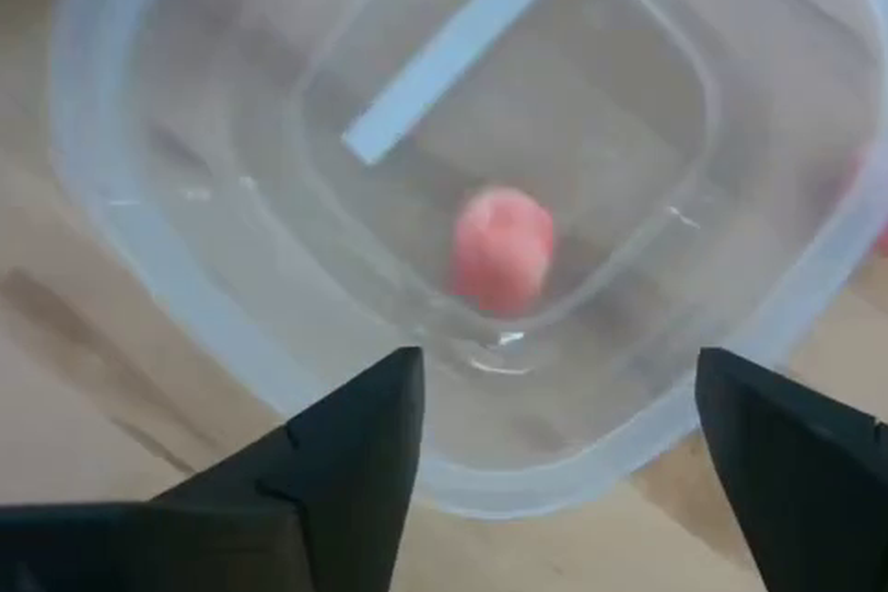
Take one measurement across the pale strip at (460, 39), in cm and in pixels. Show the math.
Real size: about 1.4 cm
Opposite edges: (444, 23), (480, 58)
Size in pixels = sqrt((480 - 444)^2 + (58 - 23)^2) = 50 px
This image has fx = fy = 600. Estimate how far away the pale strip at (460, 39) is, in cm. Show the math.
Distance from the camera = focal length * real size / size in pixels = 600 * 1.4 / 50 = 16.8 cm
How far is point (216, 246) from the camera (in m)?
0.183
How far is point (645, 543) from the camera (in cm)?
18.8
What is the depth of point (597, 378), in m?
0.183
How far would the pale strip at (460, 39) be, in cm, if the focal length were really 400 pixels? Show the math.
Distance from the camera = focal length * real size / size in pixels = 400 * 1.4 / 50 = 11.2 cm
